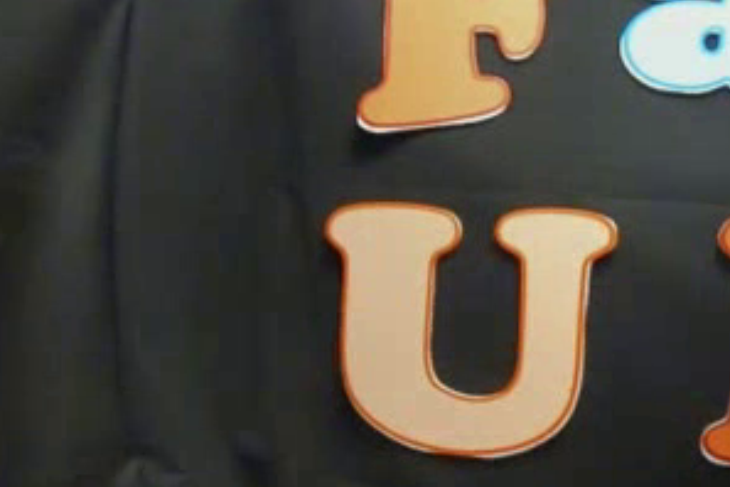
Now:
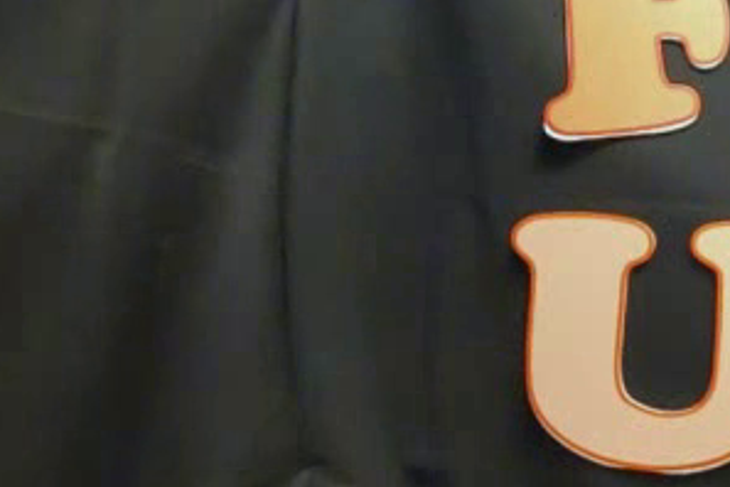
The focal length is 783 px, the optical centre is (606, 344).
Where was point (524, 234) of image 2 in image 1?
[337, 225]
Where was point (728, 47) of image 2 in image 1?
[541, 39]
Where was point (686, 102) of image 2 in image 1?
[496, 92]
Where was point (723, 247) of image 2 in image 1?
[527, 234]
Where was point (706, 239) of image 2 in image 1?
[510, 227]
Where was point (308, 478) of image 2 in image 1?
[137, 467]
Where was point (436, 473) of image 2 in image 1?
[261, 461]
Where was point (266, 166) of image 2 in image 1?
[96, 162]
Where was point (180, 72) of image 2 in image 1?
[13, 74]
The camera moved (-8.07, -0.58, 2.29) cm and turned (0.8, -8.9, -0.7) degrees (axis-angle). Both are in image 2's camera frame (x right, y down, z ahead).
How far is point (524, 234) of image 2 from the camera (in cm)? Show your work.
In image 1: (337, 225)
Lens distortion: too large to triangulate
Estimated depth ≈ 88.9 cm
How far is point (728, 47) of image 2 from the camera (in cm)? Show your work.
In image 1: (541, 39)
Lens distortion: too large to triangulate
Estimated depth ≈ 85.0 cm
